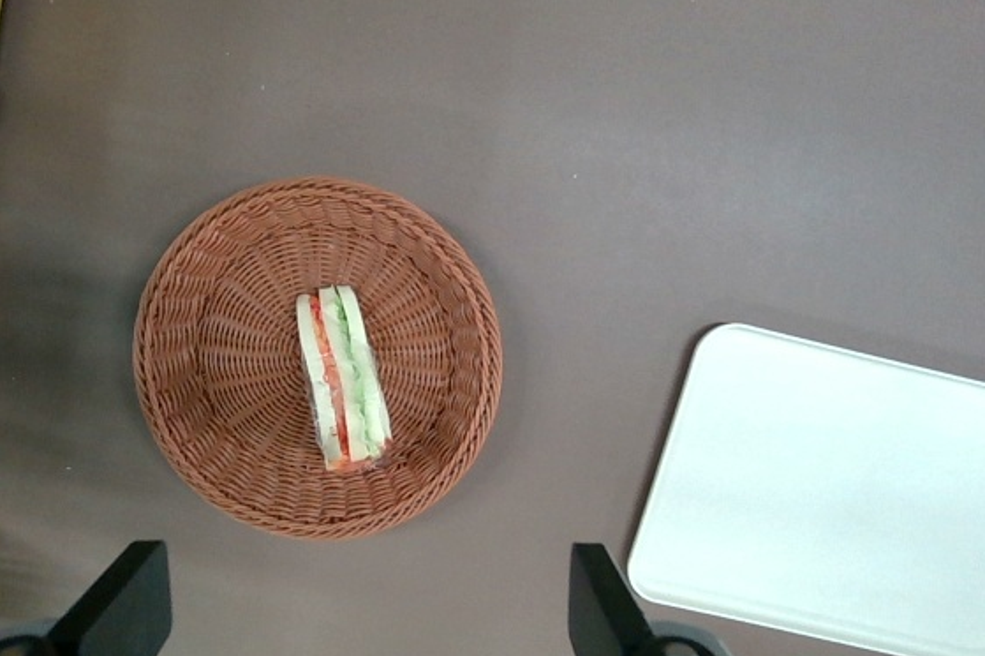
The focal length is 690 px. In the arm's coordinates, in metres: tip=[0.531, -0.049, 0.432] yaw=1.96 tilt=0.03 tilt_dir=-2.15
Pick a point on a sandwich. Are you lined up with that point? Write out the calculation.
Sandwich: at (342, 378)
Where the gripper would land: (417, 325)
Error right in the image ≈ -0.054 m
Error up in the image ≈ -0.029 m
Image right, in the arm's axes = (cos(yaw), sin(yaw)) = (cos(1.96), sin(1.96)) = (-0.379, 0.925)
Image up, in the arm's axes = (-sin(yaw), cos(yaw)) = (-0.925, -0.379)
Move = error right * image right + error up * image up = -0.054 * (-0.379, 0.925) + (-0.029) * (-0.925, -0.379) = (0.047, -0.039) m
New position = tip + move = (0.531, -0.049) + (0.047, -0.039) = (0.578, -0.088) m
Length of the move = sqrt(0.047^2 + (-0.039)^2) = 0.061 m
Lined up (within 0.02 m)? 0.061 >= 0.02, so no
